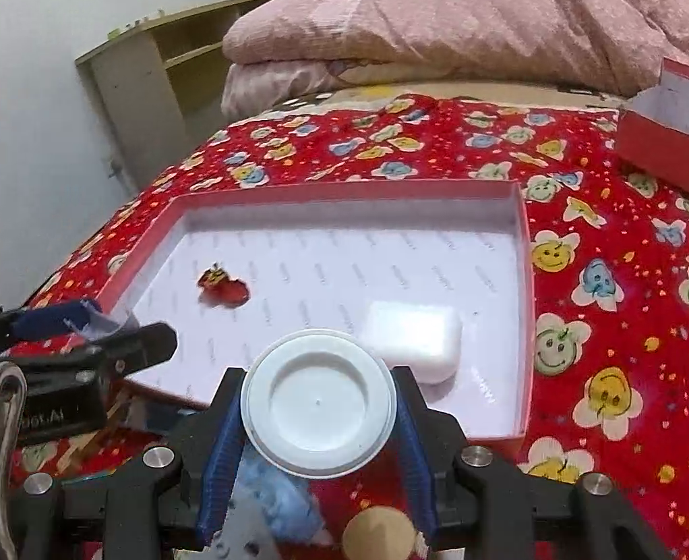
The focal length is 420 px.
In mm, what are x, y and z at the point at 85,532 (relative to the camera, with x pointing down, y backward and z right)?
(50, -59, -50)

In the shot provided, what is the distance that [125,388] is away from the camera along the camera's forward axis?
227 millimetres

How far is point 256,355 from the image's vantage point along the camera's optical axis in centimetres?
24.2

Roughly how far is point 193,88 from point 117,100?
0.992 ft

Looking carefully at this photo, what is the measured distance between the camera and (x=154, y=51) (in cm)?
109.4

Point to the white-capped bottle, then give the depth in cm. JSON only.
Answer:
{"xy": [319, 403], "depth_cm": 10.5}

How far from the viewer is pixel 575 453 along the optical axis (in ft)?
0.527

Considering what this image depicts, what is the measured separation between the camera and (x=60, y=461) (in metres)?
0.203

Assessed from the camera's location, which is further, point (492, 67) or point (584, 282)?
point (492, 67)

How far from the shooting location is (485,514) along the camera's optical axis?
63mm

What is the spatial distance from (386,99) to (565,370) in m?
0.465

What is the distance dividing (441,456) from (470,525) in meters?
0.018

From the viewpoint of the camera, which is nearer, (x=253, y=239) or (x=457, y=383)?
(x=457, y=383)

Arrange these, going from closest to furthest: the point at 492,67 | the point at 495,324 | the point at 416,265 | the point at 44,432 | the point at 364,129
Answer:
the point at 44,432 → the point at 495,324 → the point at 416,265 → the point at 364,129 → the point at 492,67

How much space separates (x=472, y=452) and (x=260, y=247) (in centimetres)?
25.7

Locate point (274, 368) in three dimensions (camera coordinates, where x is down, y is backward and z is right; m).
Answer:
(0.023, -0.106, -0.018)

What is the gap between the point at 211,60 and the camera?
153.6 centimetres

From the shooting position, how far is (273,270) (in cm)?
29.2
